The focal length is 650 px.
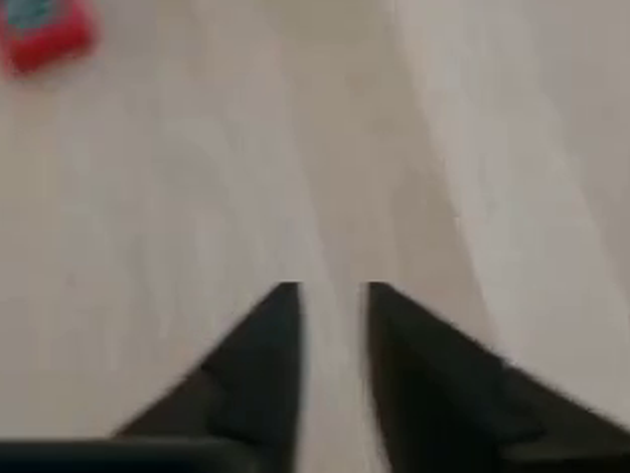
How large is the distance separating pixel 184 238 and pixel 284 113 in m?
0.056

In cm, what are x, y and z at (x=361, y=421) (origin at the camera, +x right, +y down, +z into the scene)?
(1.4, 5.7, 20.8)

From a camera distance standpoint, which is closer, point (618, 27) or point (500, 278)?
point (500, 278)

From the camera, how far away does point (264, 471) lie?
0.172 feet

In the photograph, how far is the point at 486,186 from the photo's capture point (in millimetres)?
229

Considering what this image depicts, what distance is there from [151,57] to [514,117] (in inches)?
5.14

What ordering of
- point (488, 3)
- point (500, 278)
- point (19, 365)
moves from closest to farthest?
point (19, 365) → point (500, 278) → point (488, 3)

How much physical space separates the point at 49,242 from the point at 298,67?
0.345ft

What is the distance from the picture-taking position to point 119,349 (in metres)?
0.205

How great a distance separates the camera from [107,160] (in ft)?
0.714

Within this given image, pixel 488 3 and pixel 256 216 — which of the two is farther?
pixel 488 3

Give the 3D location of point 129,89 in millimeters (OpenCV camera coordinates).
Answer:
(-65, -52, 224)

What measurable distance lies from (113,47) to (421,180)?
0.119 metres

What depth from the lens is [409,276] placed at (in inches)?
8.63

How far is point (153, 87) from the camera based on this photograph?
0.738 feet

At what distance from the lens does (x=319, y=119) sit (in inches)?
8.99

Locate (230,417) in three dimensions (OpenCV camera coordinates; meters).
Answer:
(-0.008, 0.017, 0.063)

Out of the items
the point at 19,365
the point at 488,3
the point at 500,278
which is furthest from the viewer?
the point at 488,3

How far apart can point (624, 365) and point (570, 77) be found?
0.102 meters

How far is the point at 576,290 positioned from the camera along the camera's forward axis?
0.734ft

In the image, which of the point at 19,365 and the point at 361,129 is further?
the point at 361,129

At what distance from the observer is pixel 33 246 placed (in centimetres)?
20.9

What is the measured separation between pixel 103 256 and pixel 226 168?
0.050 meters
